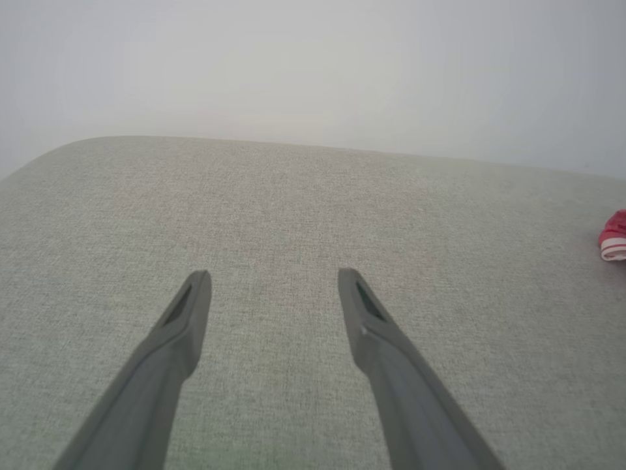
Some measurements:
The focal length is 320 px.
Let me know the depth of the spot at pixel (386, 145).
=> Approximately 59.7 centimeters
How far does the spot at pixel (434, 394) lie from the point of view of this shot?
=> Approximately 6.5 centimeters
What is the depth separation between the spot at pixel (19, 220) and the spot at pixel (235, 133), the farther of the two?
=> Approximately 31.4 centimeters
How far does the spot at pixel (305, 408) lie from the point of view of this shot?
=> Approximately 16.2 centimeters
Range to the spot at pixel (391, 198)?
=> Approximately 31.2 centimeters
How far does the camera sit from the spot at pixel (236, 392)?
=> Approximately 16.4 centimeters
